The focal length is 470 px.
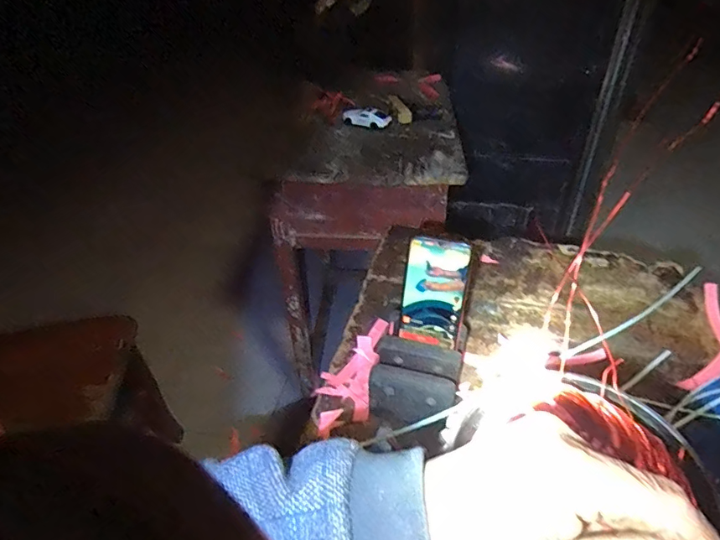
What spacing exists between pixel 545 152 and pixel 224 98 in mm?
842

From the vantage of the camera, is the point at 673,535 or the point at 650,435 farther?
the point at 650,435

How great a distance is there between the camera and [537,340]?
0.683 meters

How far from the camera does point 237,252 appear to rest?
5.582ft

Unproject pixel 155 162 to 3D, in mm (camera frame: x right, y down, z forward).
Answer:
(-555, -292, 1280)

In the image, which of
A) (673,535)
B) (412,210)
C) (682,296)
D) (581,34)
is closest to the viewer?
(673,535)

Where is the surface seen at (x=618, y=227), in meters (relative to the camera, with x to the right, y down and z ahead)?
(1.047, -0.172, 1.910)

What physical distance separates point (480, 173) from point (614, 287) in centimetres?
62.5

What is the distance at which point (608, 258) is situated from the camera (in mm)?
805

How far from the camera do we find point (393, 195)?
2.853 feet

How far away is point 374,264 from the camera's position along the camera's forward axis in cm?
80.6

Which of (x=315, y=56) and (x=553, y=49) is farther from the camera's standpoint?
(x=315, y=56)

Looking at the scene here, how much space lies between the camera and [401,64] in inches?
53.30

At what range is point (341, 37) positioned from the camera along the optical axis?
1230mm

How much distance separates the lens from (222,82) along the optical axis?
114.0 cm

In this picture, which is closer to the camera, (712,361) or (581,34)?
(712,361)

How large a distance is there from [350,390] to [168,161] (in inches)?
38.67

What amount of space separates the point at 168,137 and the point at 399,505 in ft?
3.967

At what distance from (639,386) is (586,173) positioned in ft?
2.325

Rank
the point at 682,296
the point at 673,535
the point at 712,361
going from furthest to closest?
1. the point at 682,296
2. the point at 712,361
3. the point at 673,535

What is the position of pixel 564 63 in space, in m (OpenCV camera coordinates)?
(0.488, -0.493, 1.124)

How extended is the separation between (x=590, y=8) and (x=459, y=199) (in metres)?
0.524

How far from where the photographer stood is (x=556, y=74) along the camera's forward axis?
1.142 meters
